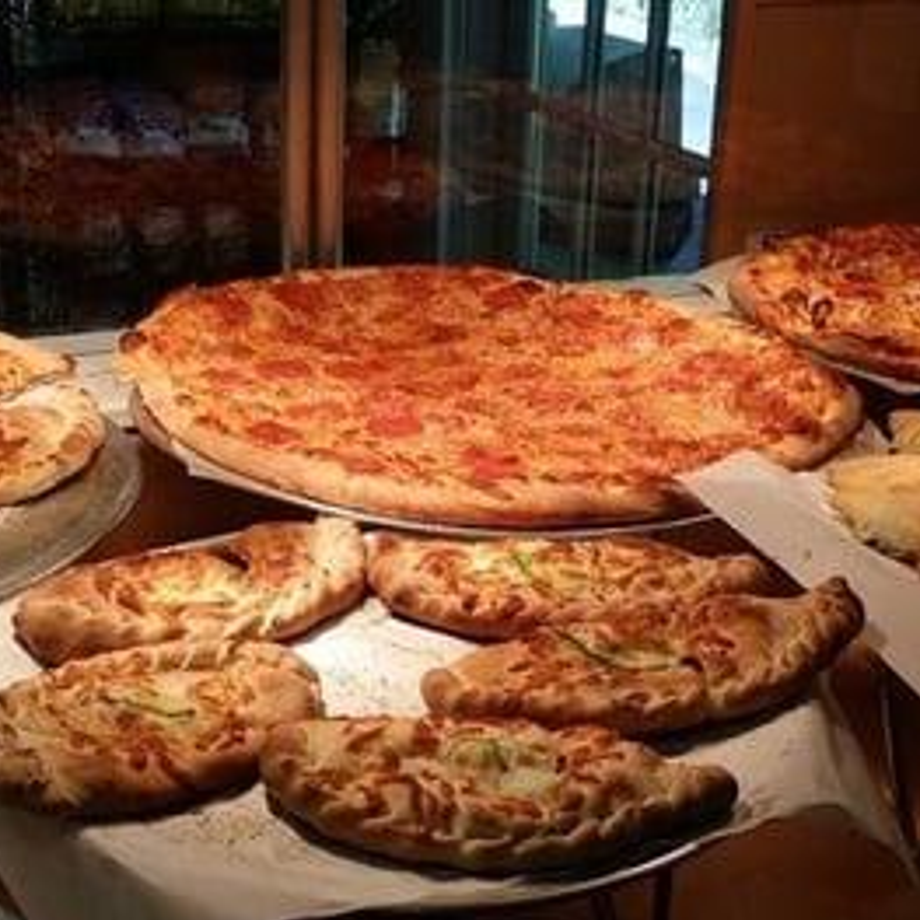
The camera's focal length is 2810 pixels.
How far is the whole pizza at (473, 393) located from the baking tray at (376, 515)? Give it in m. 0.26
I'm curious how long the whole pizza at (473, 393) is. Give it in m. 0.46
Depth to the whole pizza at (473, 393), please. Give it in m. 1.77
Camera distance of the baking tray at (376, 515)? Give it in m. 1.53
